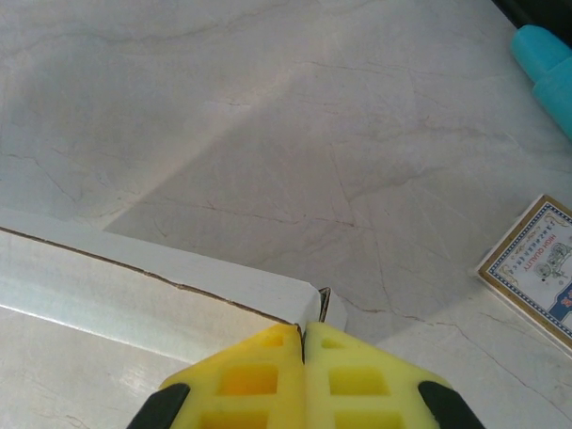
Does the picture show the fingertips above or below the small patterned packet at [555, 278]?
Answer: In the picture, the fingertips are below the small patterned packet at [555, 278].
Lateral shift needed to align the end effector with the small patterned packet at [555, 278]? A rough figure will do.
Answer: 13 cm right.
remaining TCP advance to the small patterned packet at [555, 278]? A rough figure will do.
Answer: 9 cm in the pointing direction.
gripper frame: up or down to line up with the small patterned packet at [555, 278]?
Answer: Go down.
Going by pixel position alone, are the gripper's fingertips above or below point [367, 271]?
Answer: In the picture, the gripper's fingertips are below point [367, 271].
